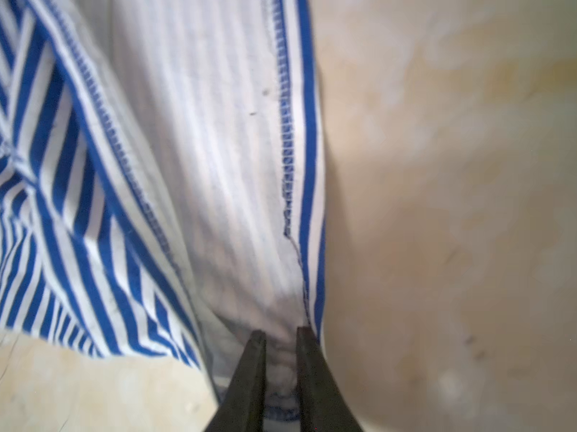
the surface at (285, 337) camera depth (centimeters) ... 10
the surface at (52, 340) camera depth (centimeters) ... 13
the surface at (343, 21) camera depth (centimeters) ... 9
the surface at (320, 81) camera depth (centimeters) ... 9
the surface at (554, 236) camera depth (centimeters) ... 8
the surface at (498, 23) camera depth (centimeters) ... 8
